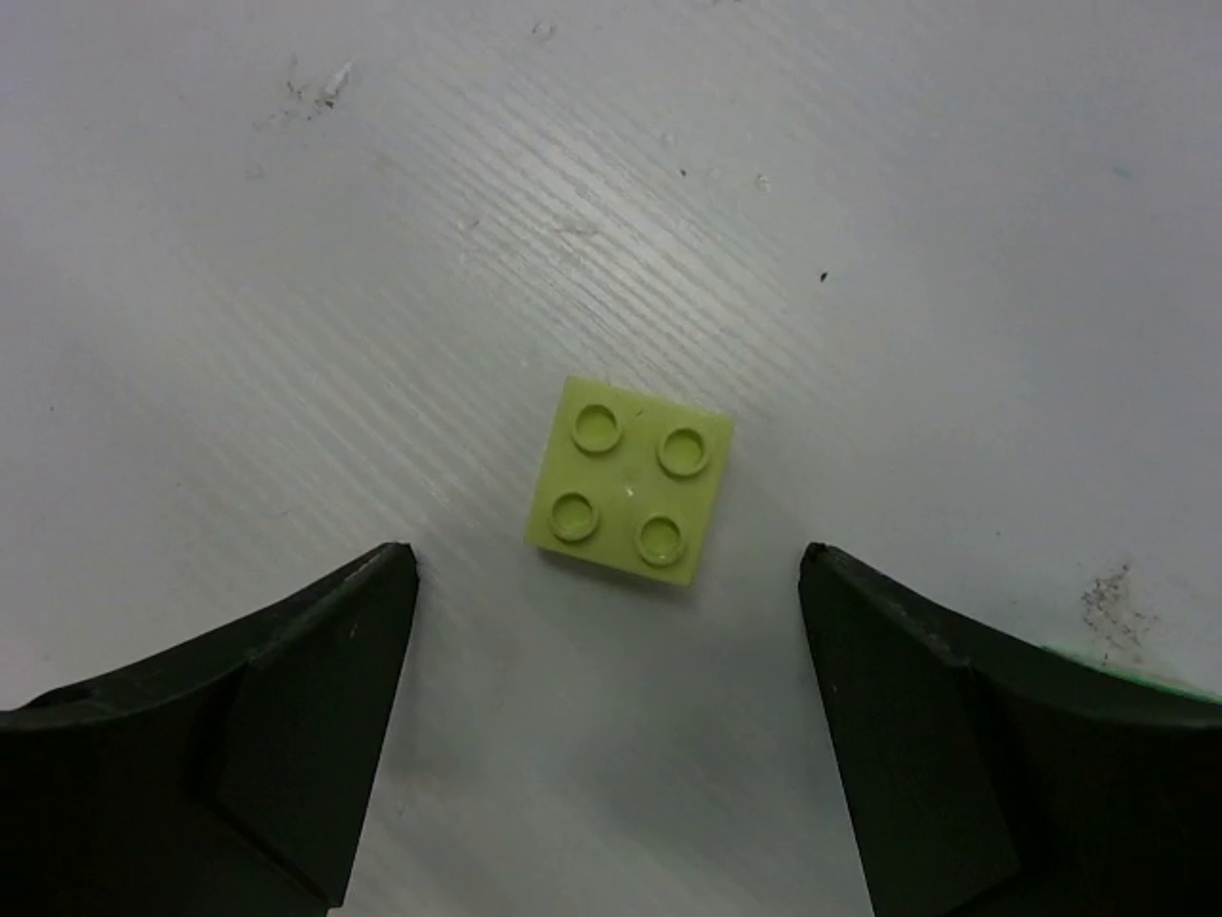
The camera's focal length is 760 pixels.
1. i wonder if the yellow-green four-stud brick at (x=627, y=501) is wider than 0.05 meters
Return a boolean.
false
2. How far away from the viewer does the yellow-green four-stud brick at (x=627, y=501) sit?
I'd say 0.133 meters.
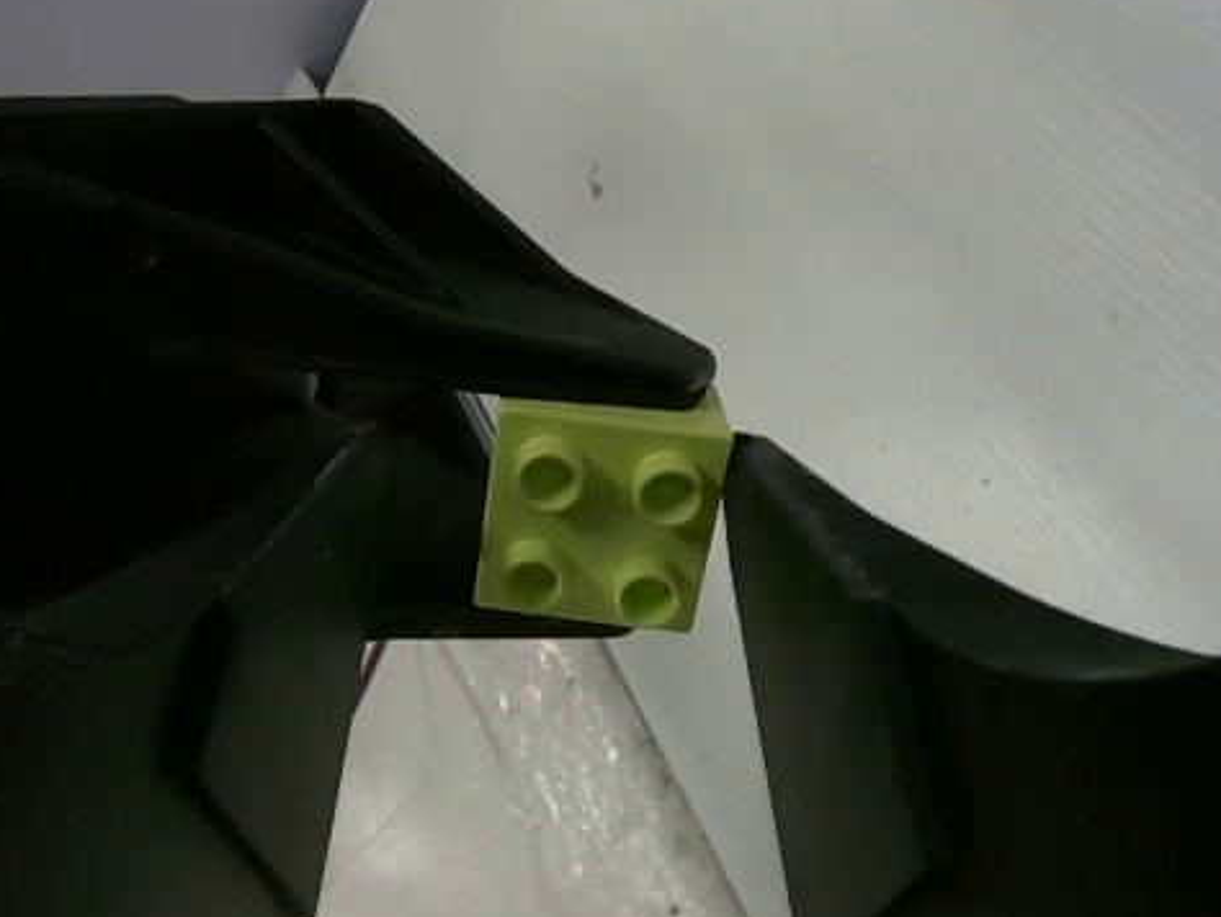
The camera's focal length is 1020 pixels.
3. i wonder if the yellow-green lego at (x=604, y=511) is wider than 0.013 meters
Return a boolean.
true
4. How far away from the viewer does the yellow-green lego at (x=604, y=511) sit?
I'd say 0.138 meters.
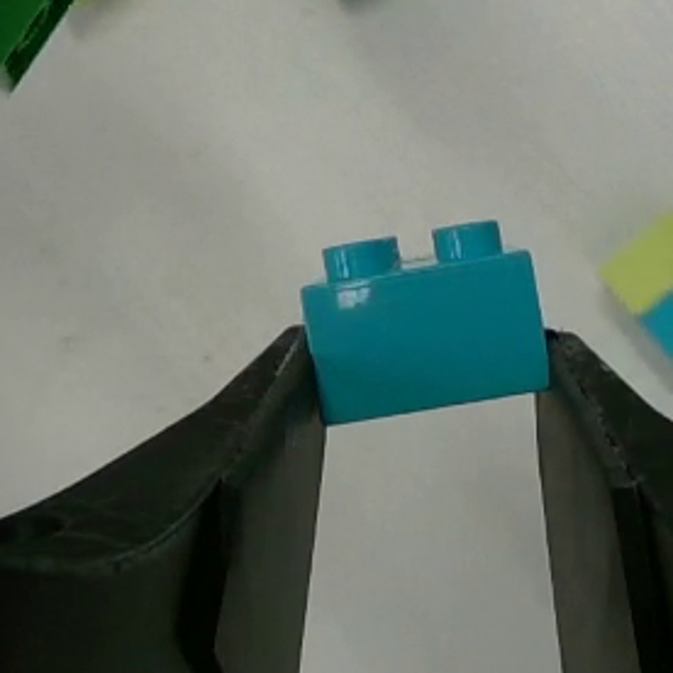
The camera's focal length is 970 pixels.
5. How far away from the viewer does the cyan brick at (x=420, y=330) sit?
I'd say 0.130 meters.
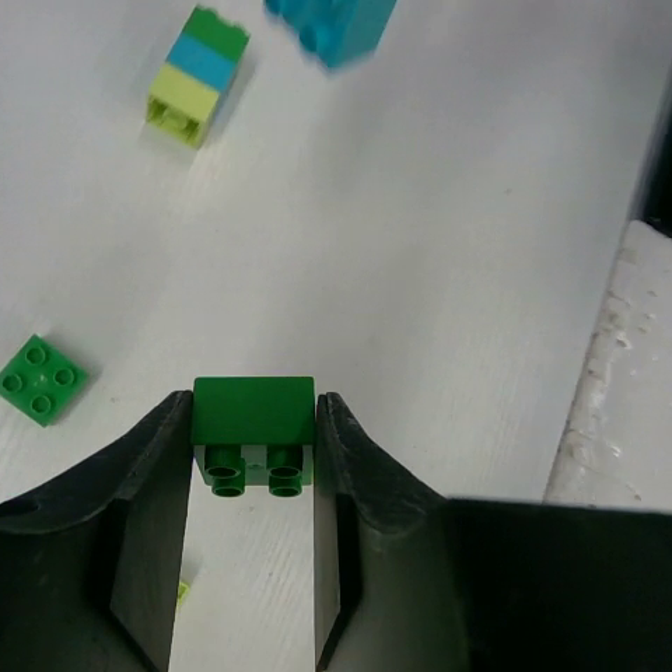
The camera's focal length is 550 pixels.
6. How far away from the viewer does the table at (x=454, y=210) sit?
I'd say 0.341 meters.
